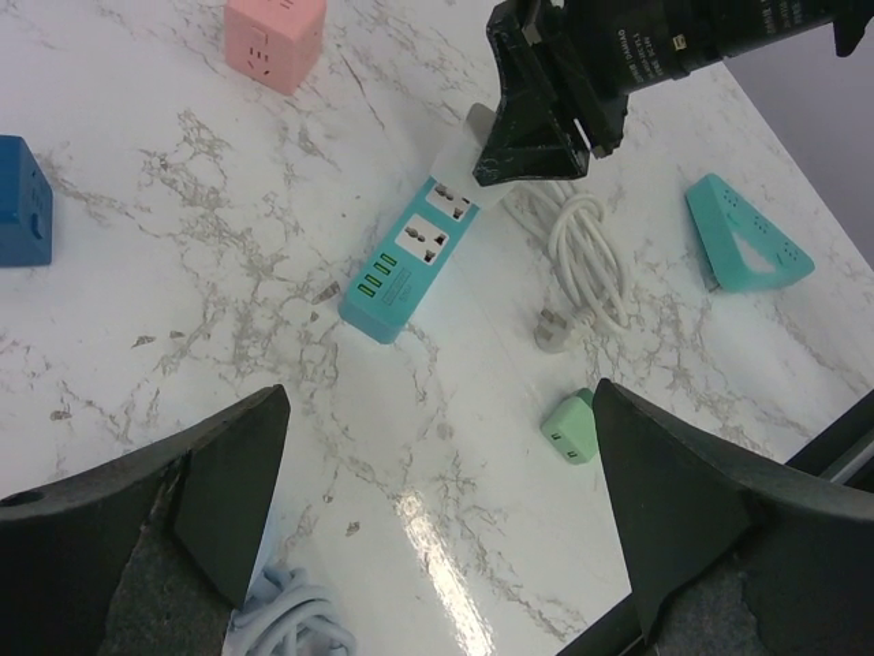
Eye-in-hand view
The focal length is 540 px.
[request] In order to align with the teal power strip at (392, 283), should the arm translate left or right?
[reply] The teal power strip at (392, 283)? left.
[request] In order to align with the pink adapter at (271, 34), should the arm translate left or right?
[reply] The pink adapter at (271, 34)? left.
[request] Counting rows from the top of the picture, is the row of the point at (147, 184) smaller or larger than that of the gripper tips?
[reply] The row number is smaller for the point at (147, 184).
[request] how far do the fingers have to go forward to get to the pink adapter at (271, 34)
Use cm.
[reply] Estimated 35.2cm.
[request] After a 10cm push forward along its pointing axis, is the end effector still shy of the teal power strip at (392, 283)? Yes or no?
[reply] Yes
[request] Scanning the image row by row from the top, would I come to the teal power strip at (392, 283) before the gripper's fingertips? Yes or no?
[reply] Yes.
